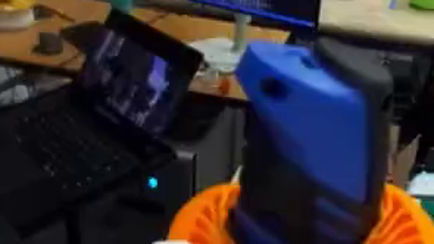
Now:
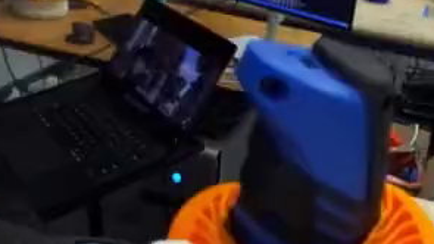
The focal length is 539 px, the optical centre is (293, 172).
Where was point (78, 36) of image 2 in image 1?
[45, 46]
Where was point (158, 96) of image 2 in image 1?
[129, 106]
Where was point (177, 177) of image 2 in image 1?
[153, 182]
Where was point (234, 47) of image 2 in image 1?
[200, 54]
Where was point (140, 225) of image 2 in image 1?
[119, 231]
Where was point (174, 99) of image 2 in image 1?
[144, 108]
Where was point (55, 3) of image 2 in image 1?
[20, 14]
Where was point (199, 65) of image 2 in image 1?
[167, 74]
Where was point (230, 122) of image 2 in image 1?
[203, 125]
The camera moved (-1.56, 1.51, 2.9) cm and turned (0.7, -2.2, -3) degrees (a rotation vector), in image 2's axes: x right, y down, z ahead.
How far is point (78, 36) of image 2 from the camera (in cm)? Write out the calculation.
Match in image 1: (45, 46)
Lens distortion: small
With the camera's turn undone = (45, 46) rotated by (-0.7, 2.2, 3) degrees = (77, 43)
Shift in y = 43 - 36 = 7 px, too small to triangulate
Depth by eye ≈ 166.2 cm
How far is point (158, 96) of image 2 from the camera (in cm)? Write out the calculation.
Match in image 1: (129, 106)
Lens distortion: small
With the camera's turn undone = (129, 106) rotated by (-0.7, 2.2, 3) degrees = (155, 105)
Shift in y = 105 - 96 = 9 px, too small to triangulate
Depth by eye ≈ 103.7 cm
